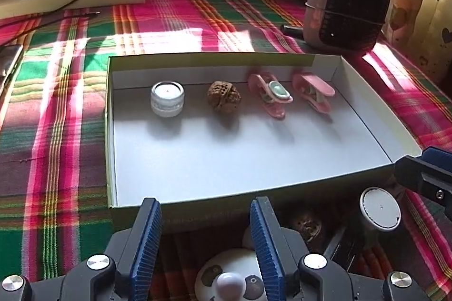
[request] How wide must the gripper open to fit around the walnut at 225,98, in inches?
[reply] Best guess: 1.1 inches.
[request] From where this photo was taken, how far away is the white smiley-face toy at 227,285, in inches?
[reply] 5.0 inches from the camera.
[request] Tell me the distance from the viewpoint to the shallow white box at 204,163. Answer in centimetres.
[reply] It's about 20.9 centimetres away.
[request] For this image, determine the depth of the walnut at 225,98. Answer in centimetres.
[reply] About 23.1 centimetres.
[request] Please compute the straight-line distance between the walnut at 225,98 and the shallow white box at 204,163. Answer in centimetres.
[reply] roughly 5.6 centimetres
